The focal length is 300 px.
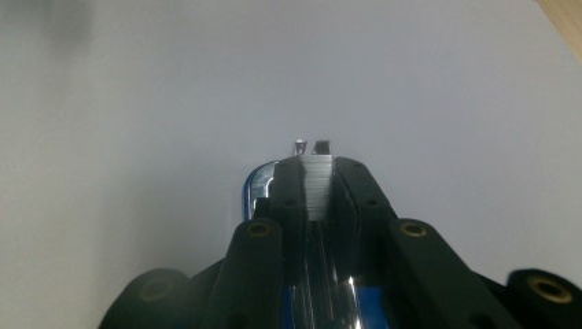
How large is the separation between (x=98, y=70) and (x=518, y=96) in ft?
0.876

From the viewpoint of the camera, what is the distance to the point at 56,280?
129 mm

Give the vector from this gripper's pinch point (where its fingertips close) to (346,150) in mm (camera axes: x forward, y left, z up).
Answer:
(55, -23, 14)

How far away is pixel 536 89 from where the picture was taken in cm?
19.8

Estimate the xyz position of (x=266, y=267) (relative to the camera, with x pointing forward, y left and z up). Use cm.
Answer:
(5.7, 0.5, -2.0)

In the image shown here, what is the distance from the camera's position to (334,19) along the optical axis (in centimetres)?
21.4

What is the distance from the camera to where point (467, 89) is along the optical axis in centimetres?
19.4

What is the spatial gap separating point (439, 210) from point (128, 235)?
155 millimetres

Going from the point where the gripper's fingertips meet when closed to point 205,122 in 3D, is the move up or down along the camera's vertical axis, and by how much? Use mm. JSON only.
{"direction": "up", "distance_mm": 30}

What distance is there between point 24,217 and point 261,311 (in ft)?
0.498

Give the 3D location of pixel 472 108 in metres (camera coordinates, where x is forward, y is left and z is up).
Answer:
(0.187, -0.115, 0.035)

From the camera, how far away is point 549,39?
0.723ft

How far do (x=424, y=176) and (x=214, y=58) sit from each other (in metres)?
0.146

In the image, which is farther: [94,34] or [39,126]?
[94,34]

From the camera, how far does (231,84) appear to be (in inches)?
7.17

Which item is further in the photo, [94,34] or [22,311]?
[94,34]

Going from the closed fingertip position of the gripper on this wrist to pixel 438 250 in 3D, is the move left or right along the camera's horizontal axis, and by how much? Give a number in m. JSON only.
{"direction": "right", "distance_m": 0.022}

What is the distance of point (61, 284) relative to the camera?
128 mm

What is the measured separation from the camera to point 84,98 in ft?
0.559

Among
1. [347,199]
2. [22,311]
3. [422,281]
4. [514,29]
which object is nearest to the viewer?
[422,281]

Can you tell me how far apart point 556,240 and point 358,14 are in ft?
0.608

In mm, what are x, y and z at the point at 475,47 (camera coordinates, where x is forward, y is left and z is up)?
(212, -133, 84)

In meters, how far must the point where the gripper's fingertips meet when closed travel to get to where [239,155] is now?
0.062

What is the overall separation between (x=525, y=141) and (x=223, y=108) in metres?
0.182

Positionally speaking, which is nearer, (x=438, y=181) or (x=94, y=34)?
(x=438, y=181)

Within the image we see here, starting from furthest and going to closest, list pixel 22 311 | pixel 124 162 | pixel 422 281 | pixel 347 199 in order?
pixel 124 162, pixel 22 311, pixel 347 199, pixel 422 281

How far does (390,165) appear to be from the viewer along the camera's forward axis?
165 mm
